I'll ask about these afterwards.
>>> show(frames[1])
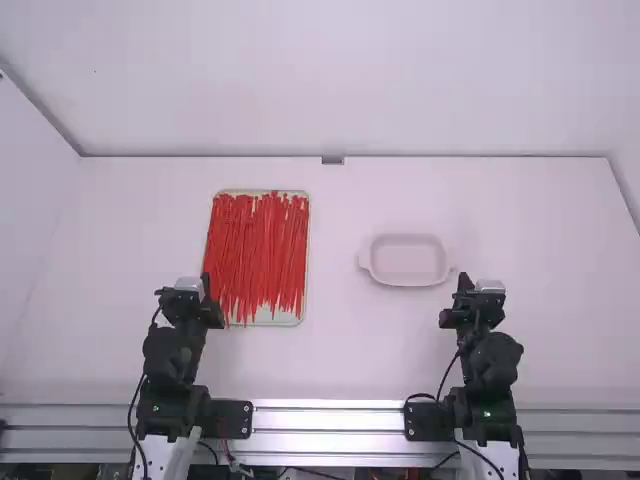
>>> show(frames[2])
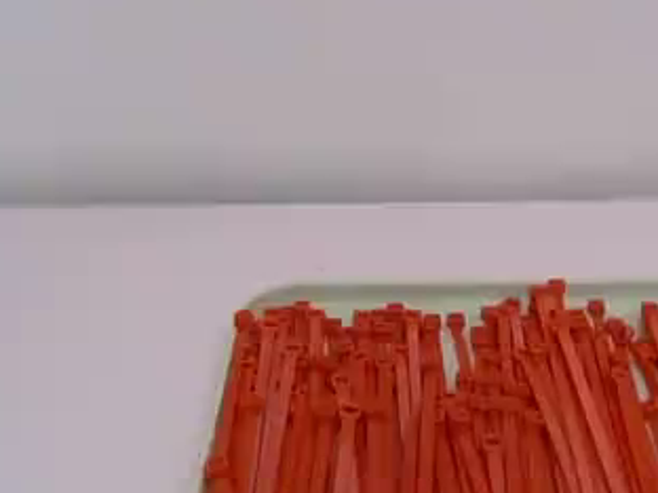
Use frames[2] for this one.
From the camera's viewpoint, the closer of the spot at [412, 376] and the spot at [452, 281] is the spot at [412, 376].
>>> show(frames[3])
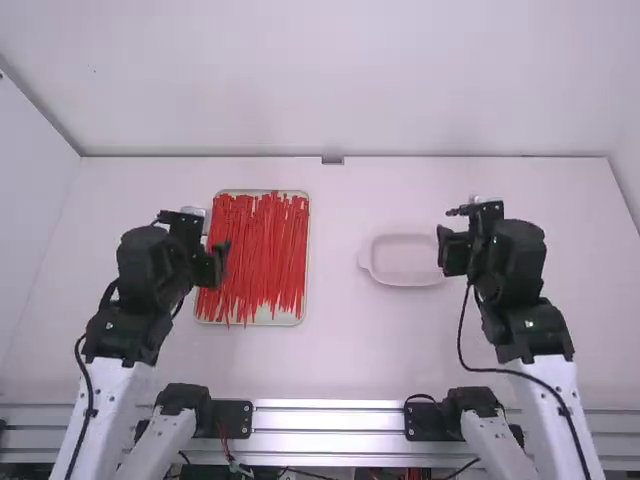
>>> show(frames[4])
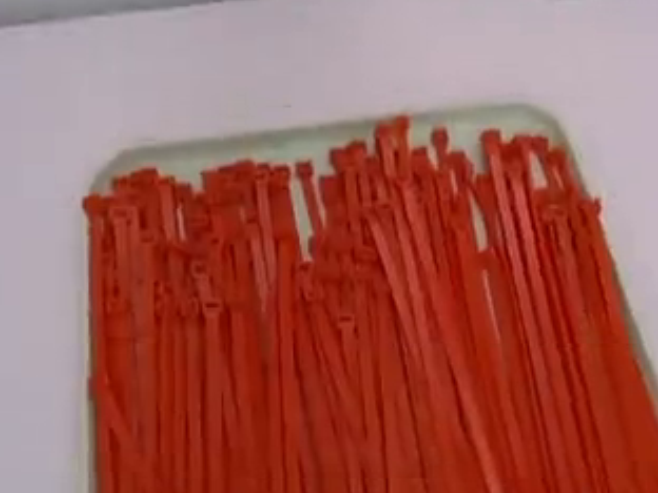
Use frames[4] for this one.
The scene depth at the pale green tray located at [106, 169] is 458 mm.
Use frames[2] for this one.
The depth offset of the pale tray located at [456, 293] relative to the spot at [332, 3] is -74 mm.
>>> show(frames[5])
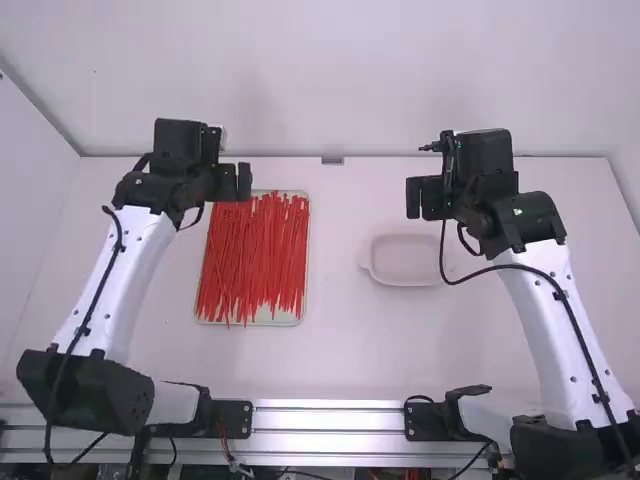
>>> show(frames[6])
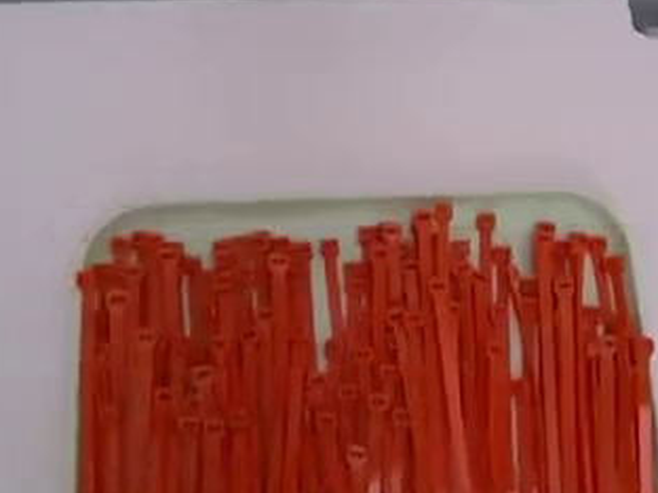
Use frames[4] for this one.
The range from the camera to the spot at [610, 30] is 517 mm.
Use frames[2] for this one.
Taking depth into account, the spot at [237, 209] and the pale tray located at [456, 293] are 178 mm apart.
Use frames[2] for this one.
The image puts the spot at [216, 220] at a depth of 553 mm.
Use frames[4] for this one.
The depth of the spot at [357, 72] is 505 mm.
